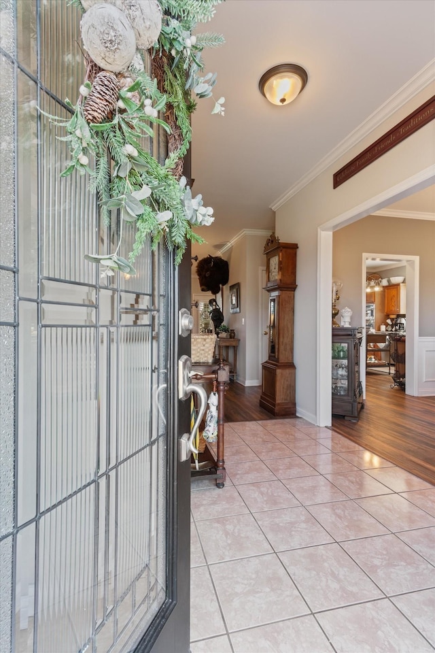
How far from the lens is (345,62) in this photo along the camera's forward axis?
2.11 meters

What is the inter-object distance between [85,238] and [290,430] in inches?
130

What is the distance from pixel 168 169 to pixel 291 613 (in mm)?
1670

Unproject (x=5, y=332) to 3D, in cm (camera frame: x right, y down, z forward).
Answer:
(-34, 1, 50)

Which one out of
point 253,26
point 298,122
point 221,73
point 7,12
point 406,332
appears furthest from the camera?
point 406,332

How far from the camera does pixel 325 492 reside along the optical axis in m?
2.17

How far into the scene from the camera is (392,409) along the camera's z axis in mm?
4410

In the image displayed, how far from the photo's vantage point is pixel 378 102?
98.9 inches

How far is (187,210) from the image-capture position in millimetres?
765

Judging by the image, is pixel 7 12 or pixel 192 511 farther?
pixel 192 511

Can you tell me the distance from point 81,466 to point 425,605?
1.58 metres

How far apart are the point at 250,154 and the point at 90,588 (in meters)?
3.59

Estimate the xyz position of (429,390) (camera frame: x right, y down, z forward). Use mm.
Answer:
(3559, 1065, 5242)

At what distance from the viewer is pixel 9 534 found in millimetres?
501

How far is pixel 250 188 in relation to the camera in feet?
13.6

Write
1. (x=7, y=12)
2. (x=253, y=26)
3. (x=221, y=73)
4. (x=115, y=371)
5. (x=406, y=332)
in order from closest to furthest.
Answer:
(x=7, y=12)
(x=115, y=371)
(x=253, y=26)
(x=221, y=73)
(x=406, y=332)

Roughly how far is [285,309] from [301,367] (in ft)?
2.58

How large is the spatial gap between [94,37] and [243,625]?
181 cm

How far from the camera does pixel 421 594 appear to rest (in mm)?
1357

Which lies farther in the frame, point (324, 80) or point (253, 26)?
point (324, 80)

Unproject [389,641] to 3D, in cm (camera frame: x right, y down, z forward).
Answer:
(64, 117, 116)

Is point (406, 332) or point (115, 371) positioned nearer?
point (115, 371)

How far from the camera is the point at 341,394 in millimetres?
3969
